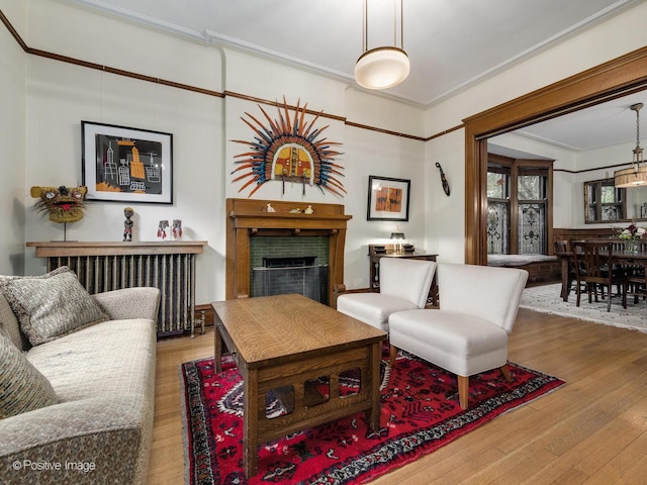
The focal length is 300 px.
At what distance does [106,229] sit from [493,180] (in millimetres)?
7422

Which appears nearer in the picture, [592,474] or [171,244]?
[592,474]

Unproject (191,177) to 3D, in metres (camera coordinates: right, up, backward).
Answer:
(-1.44, 0.71, -3.26)

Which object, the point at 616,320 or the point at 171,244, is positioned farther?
the point at 616,320

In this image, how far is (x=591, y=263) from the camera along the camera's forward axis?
4.32 metres

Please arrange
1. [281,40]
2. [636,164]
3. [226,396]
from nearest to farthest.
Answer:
[226,396], [281,40], [636,164]

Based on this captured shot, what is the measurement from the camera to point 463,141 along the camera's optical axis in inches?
170

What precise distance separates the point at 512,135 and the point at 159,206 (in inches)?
255

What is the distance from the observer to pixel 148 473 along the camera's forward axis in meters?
1.29

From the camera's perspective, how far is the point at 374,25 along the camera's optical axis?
118 inches

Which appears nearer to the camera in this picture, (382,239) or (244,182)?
(244,182)

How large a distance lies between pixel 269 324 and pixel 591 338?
3235 mm

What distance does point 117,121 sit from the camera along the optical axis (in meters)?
2.95

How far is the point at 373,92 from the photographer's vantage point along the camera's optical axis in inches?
171

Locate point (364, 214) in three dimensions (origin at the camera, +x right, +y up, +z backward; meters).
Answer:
(0.60, 0.41, -4.38)

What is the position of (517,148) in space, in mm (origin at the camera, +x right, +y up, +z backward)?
(4019, 1962, -6191)

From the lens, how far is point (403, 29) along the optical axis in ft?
9.96

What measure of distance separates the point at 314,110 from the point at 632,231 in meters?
5.15

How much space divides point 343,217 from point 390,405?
2341mm

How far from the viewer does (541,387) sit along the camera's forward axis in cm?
198

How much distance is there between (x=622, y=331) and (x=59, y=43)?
6232 millimetres

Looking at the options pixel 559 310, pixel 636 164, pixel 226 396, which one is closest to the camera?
pixel 226 396

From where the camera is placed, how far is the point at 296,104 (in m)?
3.73
